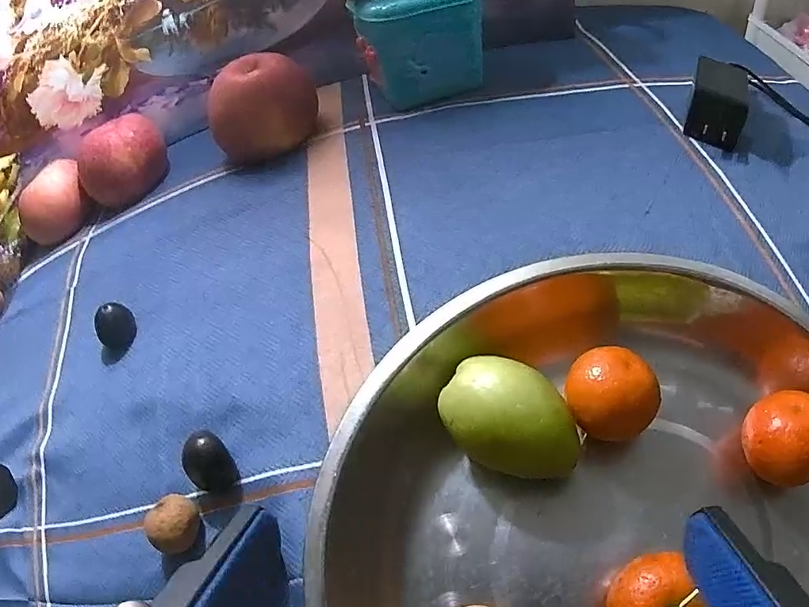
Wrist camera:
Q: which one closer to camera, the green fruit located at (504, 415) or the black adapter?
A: green fruit
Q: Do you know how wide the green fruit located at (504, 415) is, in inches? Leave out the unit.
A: 2.0
